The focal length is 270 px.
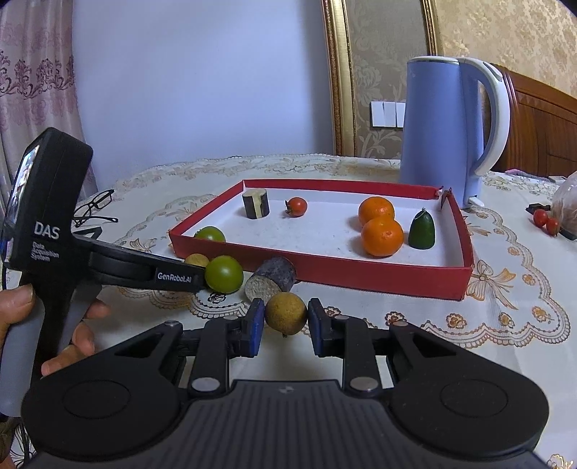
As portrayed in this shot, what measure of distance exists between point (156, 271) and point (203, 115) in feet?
3.350

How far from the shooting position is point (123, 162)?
3.680 ft

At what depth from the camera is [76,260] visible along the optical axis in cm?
11.2

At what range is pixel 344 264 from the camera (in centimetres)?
21.8

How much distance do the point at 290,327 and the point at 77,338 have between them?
144 millimetres

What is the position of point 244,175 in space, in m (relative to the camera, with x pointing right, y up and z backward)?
(-0.090, 0.142, -0.571)

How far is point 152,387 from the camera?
0.167ft

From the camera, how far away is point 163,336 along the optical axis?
77mm

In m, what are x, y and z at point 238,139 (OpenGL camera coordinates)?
(-0.188, 0.406, -1.015)

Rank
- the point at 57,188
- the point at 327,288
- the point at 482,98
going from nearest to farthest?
the point at 57,188, the point at 327,288, the point at 482,98

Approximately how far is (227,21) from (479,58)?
3.253 feet

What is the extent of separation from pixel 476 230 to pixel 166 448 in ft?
1.257

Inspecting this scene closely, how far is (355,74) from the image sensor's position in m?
0.758

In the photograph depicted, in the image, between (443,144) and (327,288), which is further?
(443,144)

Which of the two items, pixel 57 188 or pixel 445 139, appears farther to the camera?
pixel 445 139

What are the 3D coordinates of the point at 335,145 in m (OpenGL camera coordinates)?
(0.172, 0.330, -0.889)

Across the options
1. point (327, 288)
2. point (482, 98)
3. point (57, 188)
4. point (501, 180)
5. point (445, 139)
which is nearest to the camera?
point (57, 188)

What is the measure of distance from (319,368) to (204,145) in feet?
3.483

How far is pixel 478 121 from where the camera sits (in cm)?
28.8

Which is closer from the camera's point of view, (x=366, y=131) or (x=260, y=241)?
(x=260, y=241)

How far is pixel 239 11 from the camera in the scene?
751 millimetres

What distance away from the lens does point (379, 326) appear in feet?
0.637

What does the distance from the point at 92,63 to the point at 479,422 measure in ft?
5.264
